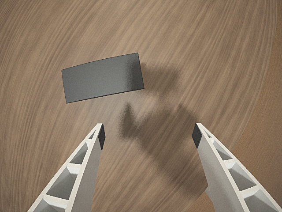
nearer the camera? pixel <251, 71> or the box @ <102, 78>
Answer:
The box @ <102, 78> is nearer.
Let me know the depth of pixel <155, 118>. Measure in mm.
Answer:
Roughly 261 mm.
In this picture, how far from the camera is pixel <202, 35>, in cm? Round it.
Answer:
It's 25 cm away.
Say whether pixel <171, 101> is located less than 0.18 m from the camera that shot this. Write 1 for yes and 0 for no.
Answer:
0
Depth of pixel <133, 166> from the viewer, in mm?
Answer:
Estimated at 269 mm.
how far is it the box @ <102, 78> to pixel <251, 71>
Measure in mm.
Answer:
roughly 325 mm
